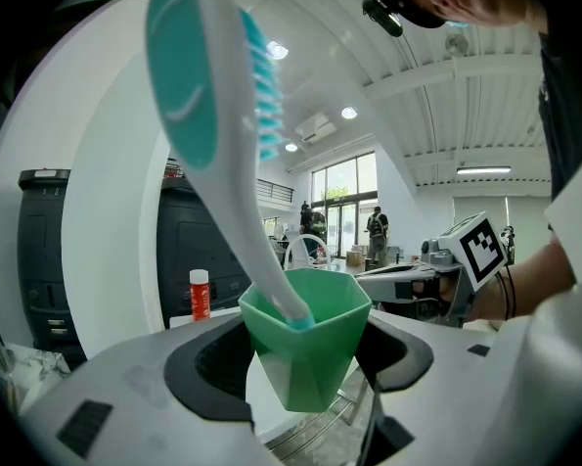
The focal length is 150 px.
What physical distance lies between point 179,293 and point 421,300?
2.446 ft

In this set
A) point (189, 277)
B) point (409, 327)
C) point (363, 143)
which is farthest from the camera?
point (363, 143)

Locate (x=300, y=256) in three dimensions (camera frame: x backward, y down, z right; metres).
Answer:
(-1.406, 0.232, 0.094)

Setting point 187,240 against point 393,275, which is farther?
point 187,240

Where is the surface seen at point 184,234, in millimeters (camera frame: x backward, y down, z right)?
(-542, 3, -441)

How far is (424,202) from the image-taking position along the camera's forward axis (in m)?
3.49

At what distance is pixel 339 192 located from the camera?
19.270 feet

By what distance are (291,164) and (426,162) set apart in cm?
575.2

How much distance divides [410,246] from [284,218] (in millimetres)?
5397

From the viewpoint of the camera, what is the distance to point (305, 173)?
22.840 ft

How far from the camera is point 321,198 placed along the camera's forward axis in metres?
6.51

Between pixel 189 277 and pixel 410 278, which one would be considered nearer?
pixel 410 278

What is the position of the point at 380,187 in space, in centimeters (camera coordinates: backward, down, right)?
(-449.8, -160.6, 304.9)

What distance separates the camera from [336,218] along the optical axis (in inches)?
235.63

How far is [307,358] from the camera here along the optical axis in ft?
0.21

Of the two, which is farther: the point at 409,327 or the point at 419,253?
the point at 419,253

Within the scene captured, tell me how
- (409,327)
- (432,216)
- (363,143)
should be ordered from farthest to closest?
1. (363,143)
2. (432,216)
3. (409,327)

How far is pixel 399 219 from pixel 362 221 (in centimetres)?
141.2

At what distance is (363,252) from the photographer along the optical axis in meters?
4.18

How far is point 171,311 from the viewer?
474mm

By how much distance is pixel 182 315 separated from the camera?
50.5 centimetres

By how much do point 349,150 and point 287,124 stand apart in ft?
8.66

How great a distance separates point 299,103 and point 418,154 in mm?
3931
